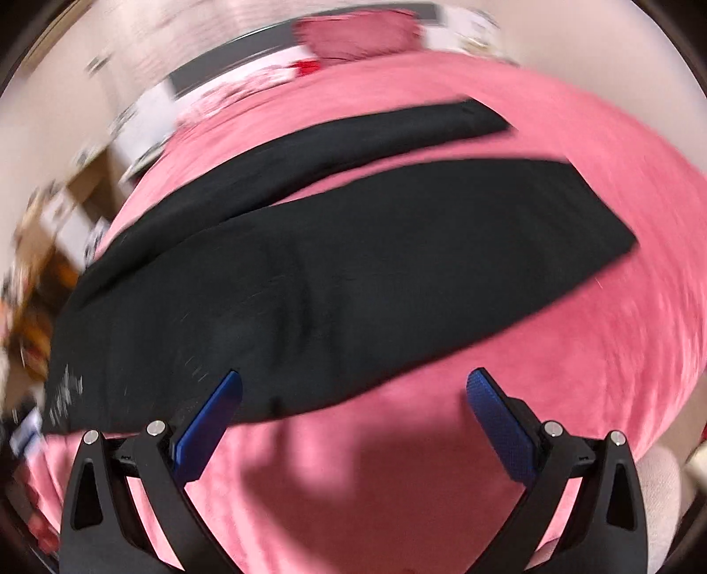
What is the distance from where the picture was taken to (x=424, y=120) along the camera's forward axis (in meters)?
0.253

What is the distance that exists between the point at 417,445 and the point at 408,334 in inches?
2.16

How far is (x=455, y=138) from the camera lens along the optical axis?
24.8cm

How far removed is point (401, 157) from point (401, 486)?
263 mm

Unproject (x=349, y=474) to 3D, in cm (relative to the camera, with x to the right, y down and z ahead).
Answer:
(-0.2, 8.1, 10.1)

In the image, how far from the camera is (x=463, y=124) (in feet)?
0.824

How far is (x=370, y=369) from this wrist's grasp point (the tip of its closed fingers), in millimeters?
8

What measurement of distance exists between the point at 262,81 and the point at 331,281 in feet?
4.984

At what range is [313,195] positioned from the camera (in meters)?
0.225

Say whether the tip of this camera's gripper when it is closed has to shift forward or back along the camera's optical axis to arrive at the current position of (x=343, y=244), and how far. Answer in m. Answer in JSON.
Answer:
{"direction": "forward", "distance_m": 0.051}

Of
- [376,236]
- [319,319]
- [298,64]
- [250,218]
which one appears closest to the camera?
[319,319]

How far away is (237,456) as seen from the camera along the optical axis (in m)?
0.115

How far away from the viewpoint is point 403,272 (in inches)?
6.13

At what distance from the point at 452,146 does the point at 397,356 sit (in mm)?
229

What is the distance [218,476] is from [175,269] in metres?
0.178

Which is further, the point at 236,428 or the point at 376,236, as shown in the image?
the point at 376,236

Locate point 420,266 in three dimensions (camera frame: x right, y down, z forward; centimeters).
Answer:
(3.9, -1.6, 15.5)

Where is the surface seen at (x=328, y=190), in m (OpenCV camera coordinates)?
(-0.022, -0.090, 0.224)

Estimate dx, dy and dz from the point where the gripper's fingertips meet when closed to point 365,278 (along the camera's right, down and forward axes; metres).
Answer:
(0.006, -0.046, 0.030)

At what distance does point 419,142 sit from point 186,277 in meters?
0.261

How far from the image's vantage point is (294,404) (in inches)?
4.90

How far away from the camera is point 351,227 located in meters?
0.188

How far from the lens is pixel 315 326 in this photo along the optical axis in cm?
14.8

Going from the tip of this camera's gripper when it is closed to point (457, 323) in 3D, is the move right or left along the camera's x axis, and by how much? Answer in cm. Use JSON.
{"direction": "right", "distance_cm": 5.2}

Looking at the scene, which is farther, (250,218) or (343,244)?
(250,218)

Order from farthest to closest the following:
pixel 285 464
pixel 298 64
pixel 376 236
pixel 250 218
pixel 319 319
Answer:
pixel 298 64
pixel 250 218
pixel 376 236
pixel 319 319
pixel 285 464

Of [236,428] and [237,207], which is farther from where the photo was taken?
[237,207]
